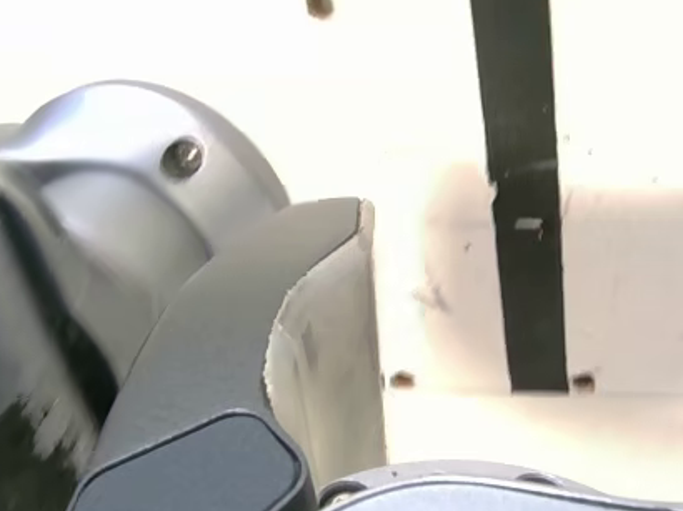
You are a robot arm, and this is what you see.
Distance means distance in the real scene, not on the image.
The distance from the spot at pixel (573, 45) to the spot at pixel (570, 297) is 8 cm.
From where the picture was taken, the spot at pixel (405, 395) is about 25 cm away.
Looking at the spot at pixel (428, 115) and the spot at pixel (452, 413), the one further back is the spot at pixel (452, 413).
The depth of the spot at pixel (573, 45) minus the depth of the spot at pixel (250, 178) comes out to -4 cm.
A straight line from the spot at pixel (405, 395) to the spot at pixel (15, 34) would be 18 cm long.
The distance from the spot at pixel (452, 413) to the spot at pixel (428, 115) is 12 cm.
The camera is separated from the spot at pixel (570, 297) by 21 cm.
